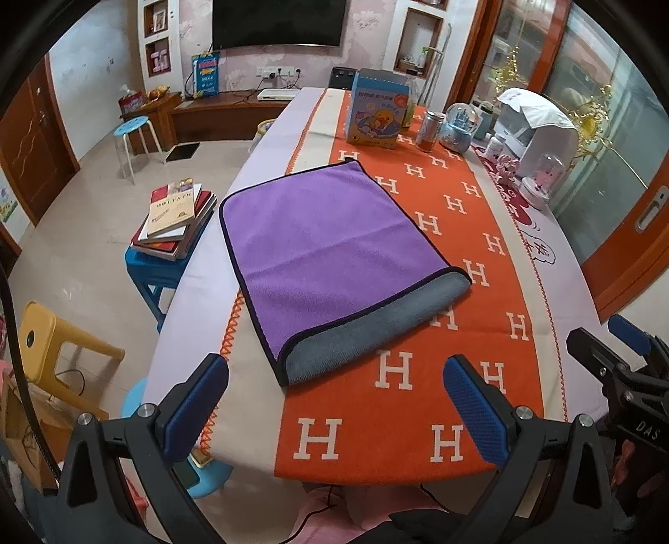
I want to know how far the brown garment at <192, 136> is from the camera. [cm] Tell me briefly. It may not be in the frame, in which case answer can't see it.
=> can't see it
Is there a purple towel in this image?
=> yes
depth of the grey strip at <376, 335>
[cm] Tell me briefly. It may not be in the frame, in which case answer can't see it.
=> The grey strip at <376, 335> sits 28.9 cm from the camera.
